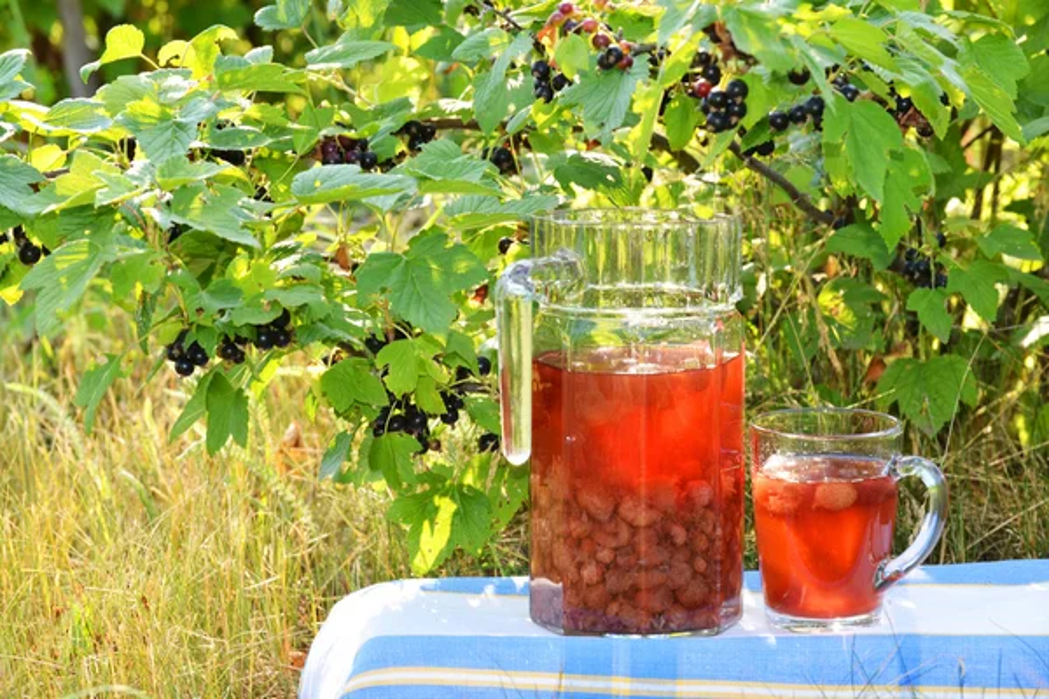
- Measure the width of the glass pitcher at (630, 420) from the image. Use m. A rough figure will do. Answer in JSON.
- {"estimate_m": 0.13}
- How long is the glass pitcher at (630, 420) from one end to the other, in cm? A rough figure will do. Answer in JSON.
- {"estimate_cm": 22}
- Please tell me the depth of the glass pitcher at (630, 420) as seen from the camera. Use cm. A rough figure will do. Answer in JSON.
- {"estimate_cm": 124}
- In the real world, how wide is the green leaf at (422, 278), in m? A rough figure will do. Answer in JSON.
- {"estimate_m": 0.07}
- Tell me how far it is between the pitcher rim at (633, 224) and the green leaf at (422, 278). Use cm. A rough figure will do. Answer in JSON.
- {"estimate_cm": 15}
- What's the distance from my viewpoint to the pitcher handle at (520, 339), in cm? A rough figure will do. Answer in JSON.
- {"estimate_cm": 125}
